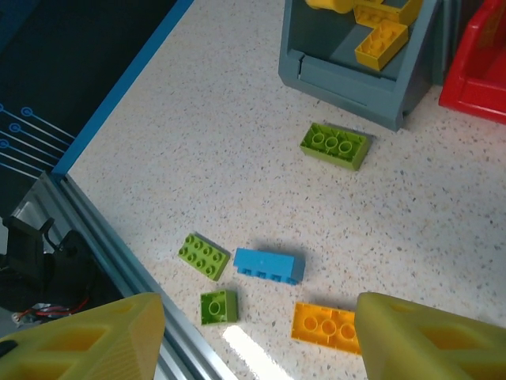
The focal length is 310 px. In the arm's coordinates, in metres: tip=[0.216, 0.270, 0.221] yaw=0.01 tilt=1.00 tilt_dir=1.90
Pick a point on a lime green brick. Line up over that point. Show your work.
Lime green brick: at (334, 146)
Spot straight below the gripper: (369, 333)
Error right in the picture ≈ -0.004 m
Error up in the picture ≈ 0.185 m
Picture right, in the arm's axes = (cos(yaw), sin(yaw)) = (cos(0.01), sin(0.01)) = (1.000, 0.010)
Picture up, in the arm's axes = (-sin(yaw), cos(yaw)) = (-0.010, 1.000)
Move = error right × picture right + error up × picture up = -0.004 × (1.000, 0.010) + 0.185 × (-0.010, 1.000) = (-0.006, 0.185) m
Goal = tip + move = (0.216, 0.270) + (-0.006, 0.185) = (0.210, 0.455) m
Length of the move = √((-0.006)² + 0.185²) = 0.185 m
Lined up already (within 0.02 m)? 0.185 ≥ 0.02, so no
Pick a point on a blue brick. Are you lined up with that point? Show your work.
Blue brick: at (270, 264)
Spot straight below the gripper: (369, 333)
Error right in the picture ≈ -0.075 m
Error up in the picture ≈ 0.061 m
Picture right, in the arm's axes = (cos(yaw), sin(yaw)) = (cos(0.01), sin(0.01)) = (1.000, 0.010)
Picture up, in the arm's axes = (-sin(yaw), cos(yaw)) = (-0.010, 1.000)
Move = error right × picture right + error up × picture up = -0.075 × (1.000, 0.010) + 0.061 × (-0.010, 1.000) = (-0.076, 0.060) m
Goal = tip + move = (0.216, 0.270) + (-0.076, 0.060) = (0.140, 0.330) m
Length of the move = √((-0.076)² + 0.060²) = 0.097 m
Lined up (within 0.02 m)? 0.097 ≥ 0.02, so no
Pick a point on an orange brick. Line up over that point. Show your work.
Orange brick: at (323, 327)
Spot straight below the gripper: (369, 333)
Error right in the picture ≈ -0.034 m
Error up in the picture ≈ 0.005 m
Picture right, in the arm's axes = (cos(yaw), sin(yaw)) = (cos(0.01), sin(0.01)) = (1.000, 0.010)
Picture up, in the arm's axes = (-sin(yaw), cos(yaw)) = (-0.010, 1.000)
Move = error right × picture right + error up × picture up = -0.034 × (1.000, 0.010) + 0.005 × (-0.010, 1.000) = (-0.034, 0.005) m
Goal = tip + move = (0.216, 0.270) + (-0.034, 0.005) = (0.182, 0.275) m
Length of the move = √((-0.034)² + 0.005²) = 0.034 m
Lined up already (within 0.02 m)? 0.034 ≥ 0.02, so no
